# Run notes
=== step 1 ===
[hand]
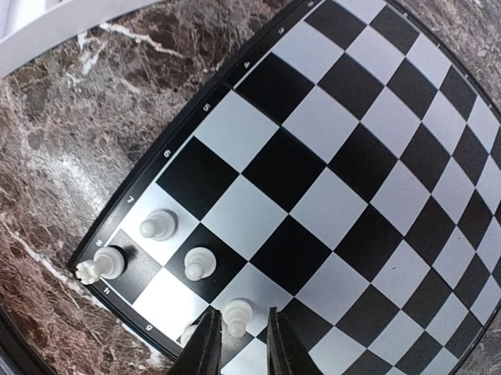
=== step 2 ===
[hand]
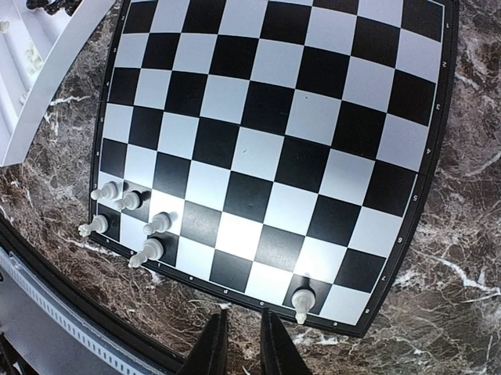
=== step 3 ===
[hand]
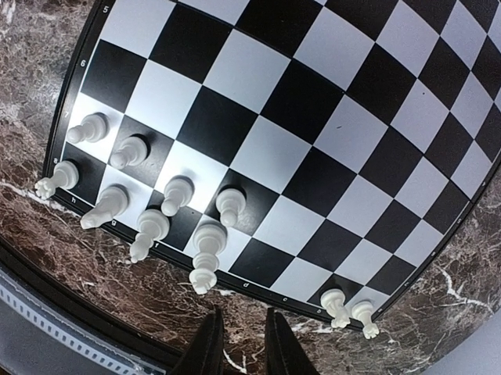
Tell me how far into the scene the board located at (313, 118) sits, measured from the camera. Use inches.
5.0 inches
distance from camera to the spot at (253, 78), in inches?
4.8 inches
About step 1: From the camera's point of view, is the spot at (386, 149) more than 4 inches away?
yes
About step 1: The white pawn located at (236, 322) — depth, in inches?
4.8 inches
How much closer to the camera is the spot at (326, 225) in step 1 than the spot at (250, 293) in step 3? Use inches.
1.6 inches
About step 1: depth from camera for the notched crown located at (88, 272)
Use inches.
4.2 inches
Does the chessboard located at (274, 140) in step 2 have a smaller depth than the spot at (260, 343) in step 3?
yes
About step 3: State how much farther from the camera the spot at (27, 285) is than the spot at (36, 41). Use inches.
3.5 inches
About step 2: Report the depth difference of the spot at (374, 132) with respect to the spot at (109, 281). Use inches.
-4.5 inches
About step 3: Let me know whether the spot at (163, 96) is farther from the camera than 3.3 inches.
yes
